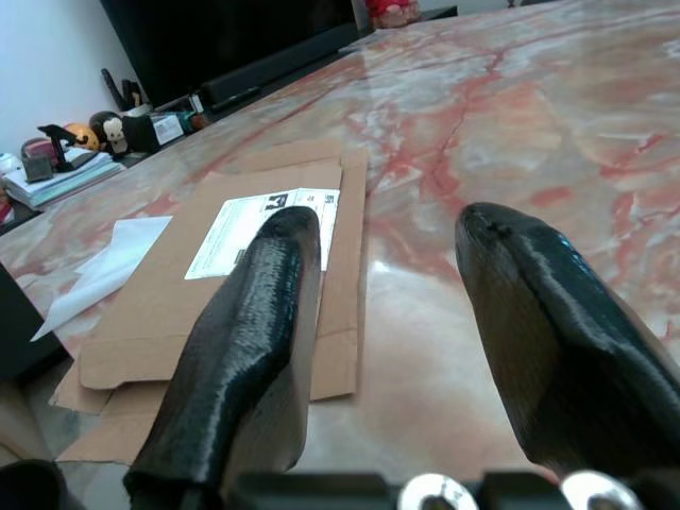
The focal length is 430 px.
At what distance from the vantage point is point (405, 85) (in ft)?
1.798

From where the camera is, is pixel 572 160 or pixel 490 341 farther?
pixel 572 160

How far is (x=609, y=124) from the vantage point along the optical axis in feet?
1.060

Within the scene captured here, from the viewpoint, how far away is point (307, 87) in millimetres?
687

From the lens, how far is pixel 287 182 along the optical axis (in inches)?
13.87

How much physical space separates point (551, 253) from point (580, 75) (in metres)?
0.441

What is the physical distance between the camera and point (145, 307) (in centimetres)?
25.7

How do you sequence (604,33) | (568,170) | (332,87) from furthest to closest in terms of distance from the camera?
(332,87), (604,33), (568,170)

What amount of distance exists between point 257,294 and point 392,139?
1.215ft

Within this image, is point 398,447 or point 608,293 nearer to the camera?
point 608,293

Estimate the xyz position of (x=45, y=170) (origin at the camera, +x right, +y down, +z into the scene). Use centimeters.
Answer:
(-70.5, -19.2, 104.7)

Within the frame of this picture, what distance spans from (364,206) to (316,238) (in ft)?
0.752

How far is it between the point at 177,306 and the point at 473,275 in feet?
0.666

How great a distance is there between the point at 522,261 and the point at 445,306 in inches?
5.99

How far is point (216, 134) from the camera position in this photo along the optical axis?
0.608 metres

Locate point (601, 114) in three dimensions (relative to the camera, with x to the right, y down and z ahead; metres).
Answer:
(0.209, -0.108, 0.341)

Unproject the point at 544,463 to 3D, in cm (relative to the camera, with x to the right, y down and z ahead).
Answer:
(3.3, 3.4, 6.8)

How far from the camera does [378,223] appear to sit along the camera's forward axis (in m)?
0.293

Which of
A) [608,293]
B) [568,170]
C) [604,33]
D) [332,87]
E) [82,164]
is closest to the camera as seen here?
[608,293]

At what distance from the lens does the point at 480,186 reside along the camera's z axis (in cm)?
29.9

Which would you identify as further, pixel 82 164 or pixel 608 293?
pixel 82 164

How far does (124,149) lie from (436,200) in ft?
4.015

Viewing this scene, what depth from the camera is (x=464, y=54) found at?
0.593m
